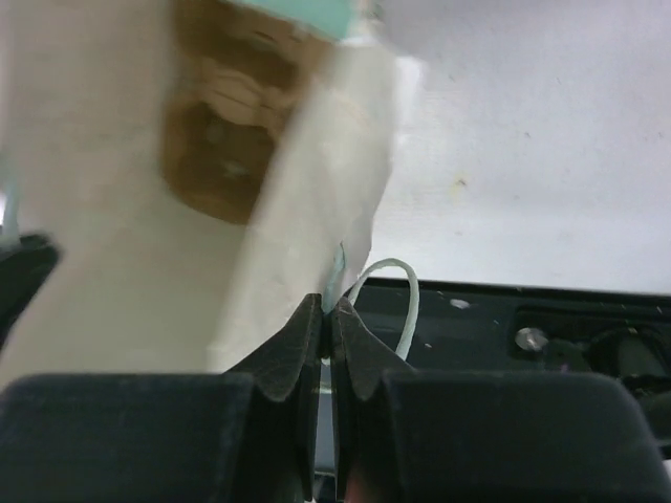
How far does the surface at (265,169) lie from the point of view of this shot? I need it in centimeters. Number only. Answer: 23
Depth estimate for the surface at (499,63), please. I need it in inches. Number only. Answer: 11
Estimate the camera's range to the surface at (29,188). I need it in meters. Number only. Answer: 0.18
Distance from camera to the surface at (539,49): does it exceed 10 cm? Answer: yes
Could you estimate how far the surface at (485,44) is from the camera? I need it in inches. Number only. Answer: 11
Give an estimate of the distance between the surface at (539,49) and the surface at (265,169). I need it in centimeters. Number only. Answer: 20
